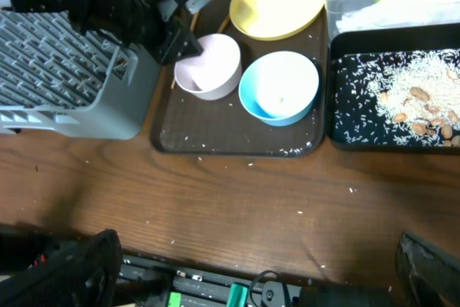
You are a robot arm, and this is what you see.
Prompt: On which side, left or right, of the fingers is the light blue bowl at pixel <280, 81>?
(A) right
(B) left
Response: A

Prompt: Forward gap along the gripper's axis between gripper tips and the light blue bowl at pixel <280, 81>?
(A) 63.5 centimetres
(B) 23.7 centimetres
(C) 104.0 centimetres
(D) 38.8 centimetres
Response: D

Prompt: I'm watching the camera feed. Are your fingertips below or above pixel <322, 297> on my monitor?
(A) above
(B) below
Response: A

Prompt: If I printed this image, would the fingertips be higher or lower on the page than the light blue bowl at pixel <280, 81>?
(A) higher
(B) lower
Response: B

